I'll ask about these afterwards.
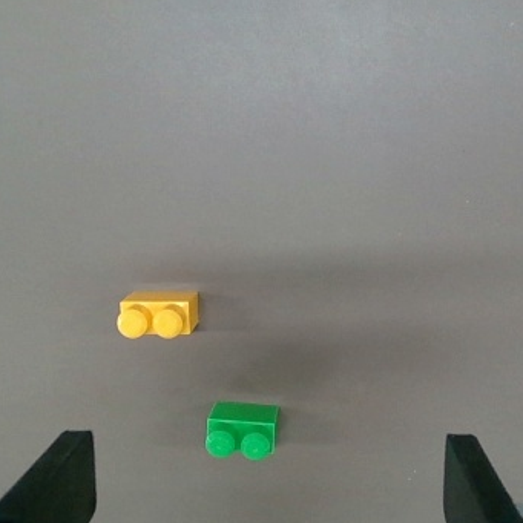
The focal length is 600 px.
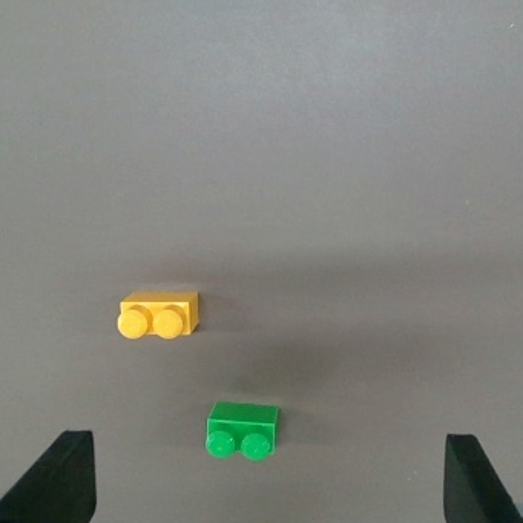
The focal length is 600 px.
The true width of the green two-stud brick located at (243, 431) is 2.6 in.
